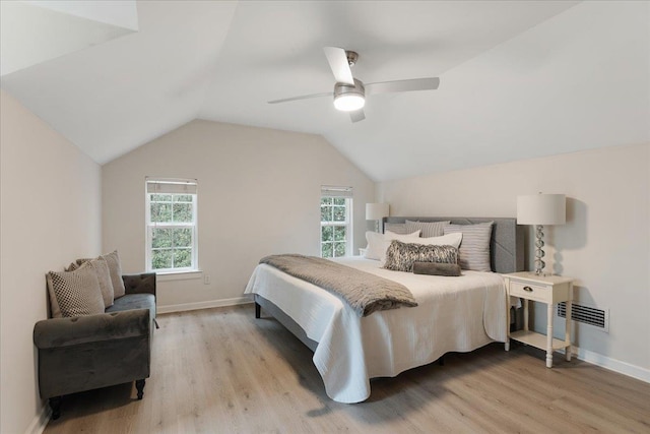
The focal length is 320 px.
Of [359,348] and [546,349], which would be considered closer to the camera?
[359,348]

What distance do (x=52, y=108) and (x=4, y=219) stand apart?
0.77 m

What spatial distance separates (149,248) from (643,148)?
5.15 meters

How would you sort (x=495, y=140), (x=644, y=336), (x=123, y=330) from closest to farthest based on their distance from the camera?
(x=123, y=330)
(x=644, y=336)
(x=495, y=140)

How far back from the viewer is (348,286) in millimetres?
2404

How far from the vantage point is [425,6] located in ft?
6.46

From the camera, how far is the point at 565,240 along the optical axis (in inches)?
119

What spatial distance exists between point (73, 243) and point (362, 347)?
2.54m

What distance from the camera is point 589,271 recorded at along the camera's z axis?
2844 millimetres

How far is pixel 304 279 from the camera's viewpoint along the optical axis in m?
2.91

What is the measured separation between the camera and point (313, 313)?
254 cm

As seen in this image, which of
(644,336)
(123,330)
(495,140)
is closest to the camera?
(123,330)

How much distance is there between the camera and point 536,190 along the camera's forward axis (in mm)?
3250

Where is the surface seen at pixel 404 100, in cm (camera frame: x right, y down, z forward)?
(87, -128, 353)

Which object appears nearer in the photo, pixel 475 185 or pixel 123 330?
pixel 123 330

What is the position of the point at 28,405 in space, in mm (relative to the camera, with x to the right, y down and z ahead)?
(-1659, 1053, 1811)

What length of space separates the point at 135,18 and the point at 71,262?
2.16m

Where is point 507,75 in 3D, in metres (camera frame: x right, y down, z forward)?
(1.50, -1.16, 2.66)

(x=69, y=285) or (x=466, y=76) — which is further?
(x=466, y=76)

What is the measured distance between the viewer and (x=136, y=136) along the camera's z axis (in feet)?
11.5

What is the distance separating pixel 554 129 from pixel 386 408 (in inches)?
107

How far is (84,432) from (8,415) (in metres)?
0.48

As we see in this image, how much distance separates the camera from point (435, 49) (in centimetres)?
250
